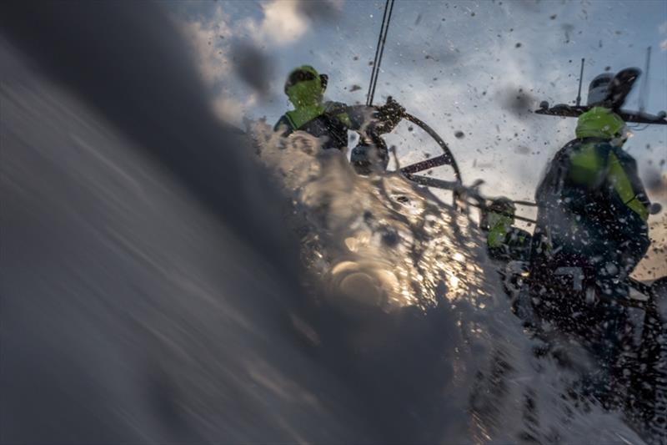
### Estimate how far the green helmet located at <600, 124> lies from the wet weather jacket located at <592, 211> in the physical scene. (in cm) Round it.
47 centimeters

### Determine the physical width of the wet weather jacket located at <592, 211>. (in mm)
596 millimeters

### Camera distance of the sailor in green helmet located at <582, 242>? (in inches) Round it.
192 inches

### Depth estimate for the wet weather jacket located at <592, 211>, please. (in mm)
4899 millimeters

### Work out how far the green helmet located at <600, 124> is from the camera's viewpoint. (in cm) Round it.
493 centimeters

